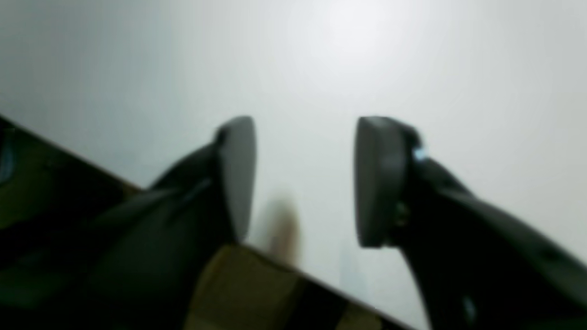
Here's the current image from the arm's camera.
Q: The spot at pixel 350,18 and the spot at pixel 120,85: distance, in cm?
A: 13.9 centimeters
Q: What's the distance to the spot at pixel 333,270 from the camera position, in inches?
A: 7.1 inches
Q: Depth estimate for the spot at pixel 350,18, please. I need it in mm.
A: 178 millimeters
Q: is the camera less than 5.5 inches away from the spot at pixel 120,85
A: no
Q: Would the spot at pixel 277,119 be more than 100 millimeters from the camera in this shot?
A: yes
